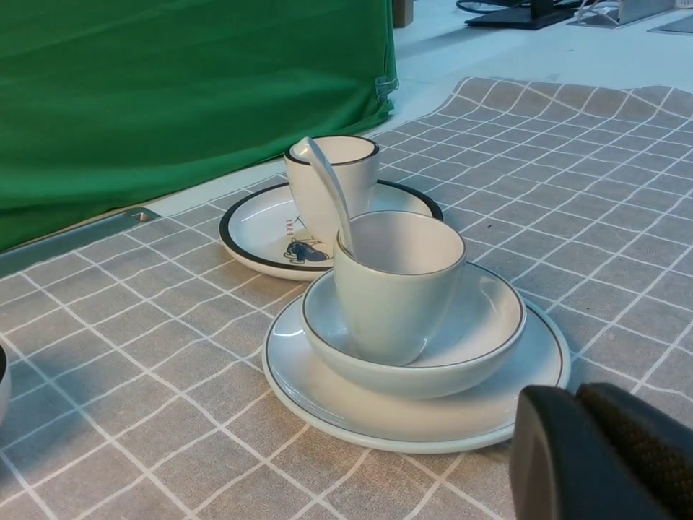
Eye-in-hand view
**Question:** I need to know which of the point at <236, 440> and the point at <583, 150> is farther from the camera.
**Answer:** the point at <583, 150>

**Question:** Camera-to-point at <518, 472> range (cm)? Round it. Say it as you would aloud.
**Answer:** twelve centimetres

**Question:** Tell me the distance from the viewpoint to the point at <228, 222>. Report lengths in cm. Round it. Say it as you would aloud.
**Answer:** fifty-six centimetres

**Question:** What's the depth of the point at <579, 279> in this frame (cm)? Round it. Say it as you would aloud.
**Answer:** fifty centimetres

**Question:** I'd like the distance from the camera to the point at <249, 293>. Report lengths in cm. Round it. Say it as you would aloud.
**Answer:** fifty centimetres

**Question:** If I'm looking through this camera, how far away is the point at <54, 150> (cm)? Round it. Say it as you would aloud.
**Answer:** fifty-nine centimetres

